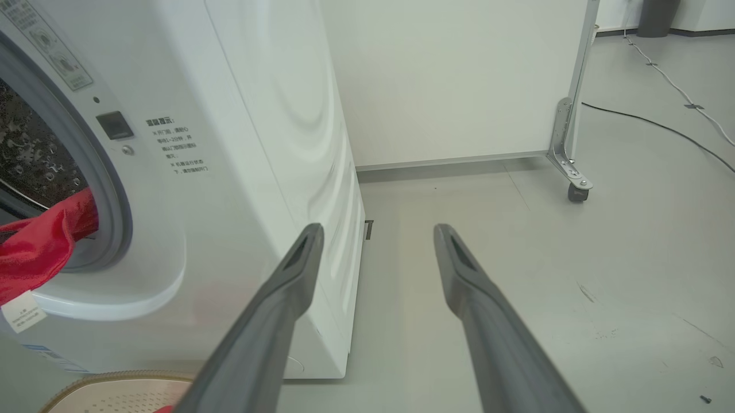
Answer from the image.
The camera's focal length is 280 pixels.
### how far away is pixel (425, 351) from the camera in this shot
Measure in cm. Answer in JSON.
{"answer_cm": 48.1}

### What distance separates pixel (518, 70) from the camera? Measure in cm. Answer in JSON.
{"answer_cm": 66.7}

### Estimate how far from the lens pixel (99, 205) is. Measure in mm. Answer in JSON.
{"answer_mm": 259}

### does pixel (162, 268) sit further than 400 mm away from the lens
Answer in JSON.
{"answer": false}

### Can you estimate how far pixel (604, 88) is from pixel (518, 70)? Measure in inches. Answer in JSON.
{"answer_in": 39.7}

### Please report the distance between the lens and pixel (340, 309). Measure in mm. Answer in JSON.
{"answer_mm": 441}

